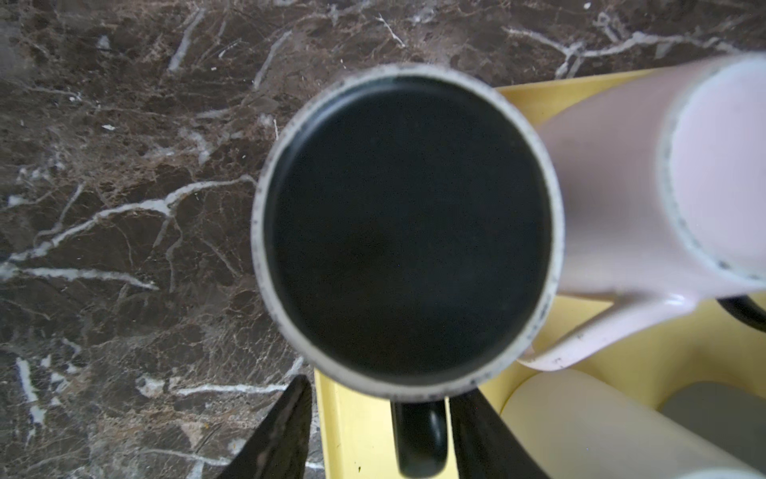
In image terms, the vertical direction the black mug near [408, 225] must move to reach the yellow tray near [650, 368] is down.
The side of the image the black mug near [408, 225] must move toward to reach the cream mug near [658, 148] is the right.
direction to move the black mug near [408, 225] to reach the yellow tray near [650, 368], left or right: right
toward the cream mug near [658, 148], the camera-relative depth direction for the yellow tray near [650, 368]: closer
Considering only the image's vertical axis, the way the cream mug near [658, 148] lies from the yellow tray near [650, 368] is up.
